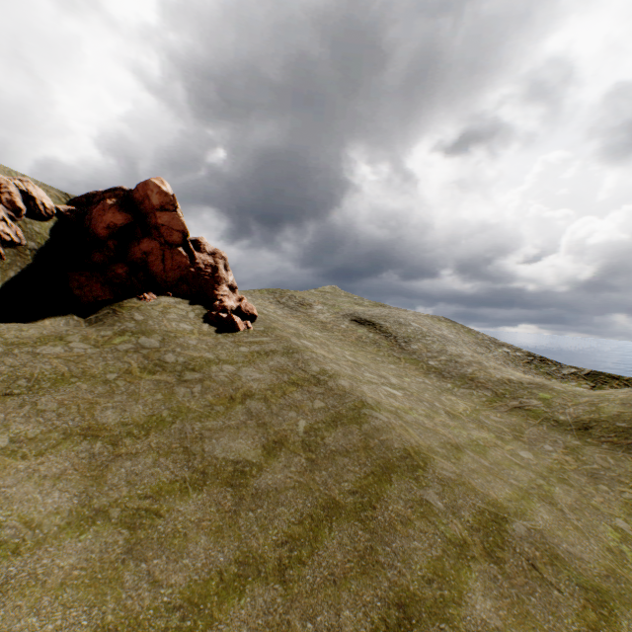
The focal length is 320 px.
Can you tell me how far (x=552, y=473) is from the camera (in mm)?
16641

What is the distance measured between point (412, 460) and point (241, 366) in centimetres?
945

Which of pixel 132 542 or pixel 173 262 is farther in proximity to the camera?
pixel 173 262

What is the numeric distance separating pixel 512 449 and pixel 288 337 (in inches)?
596

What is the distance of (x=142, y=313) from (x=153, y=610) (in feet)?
50.5

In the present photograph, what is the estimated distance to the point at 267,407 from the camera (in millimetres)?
14453

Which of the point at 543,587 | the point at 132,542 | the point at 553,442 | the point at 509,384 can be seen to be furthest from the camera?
the point at 509,384

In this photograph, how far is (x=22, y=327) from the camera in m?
14.9

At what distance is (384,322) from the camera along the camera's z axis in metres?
42.5

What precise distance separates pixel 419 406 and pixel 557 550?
31.8 ft

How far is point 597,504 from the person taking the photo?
14688 mm

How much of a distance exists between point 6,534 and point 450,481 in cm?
1370

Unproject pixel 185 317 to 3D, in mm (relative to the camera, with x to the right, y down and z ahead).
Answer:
(-8527, 97, 20594)

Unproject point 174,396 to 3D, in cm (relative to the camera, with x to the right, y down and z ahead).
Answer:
(-616, 350, 1373)

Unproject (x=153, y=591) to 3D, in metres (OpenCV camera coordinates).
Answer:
(-3.87, 6.56, 7.54)

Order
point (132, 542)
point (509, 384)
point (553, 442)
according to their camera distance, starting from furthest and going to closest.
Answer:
point (509, 384) > point (553, 442) > point (132, 542)

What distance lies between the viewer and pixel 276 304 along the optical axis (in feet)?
149

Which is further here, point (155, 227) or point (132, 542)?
point (155, 227)

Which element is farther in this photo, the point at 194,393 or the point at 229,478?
the point at 194,393

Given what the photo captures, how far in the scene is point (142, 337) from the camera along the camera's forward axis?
16828 mm

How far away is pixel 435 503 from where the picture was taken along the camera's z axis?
11.4 meters

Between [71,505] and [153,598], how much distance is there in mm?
3516

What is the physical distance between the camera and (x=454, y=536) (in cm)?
1041
